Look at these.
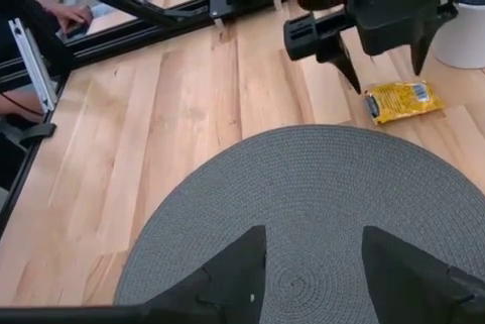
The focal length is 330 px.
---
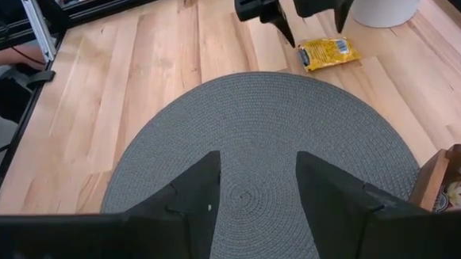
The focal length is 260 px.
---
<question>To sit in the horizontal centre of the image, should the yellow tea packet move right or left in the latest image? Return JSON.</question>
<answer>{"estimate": "left"}</answer>
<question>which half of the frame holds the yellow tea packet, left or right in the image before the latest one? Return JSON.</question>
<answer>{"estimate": "right"}</answer>
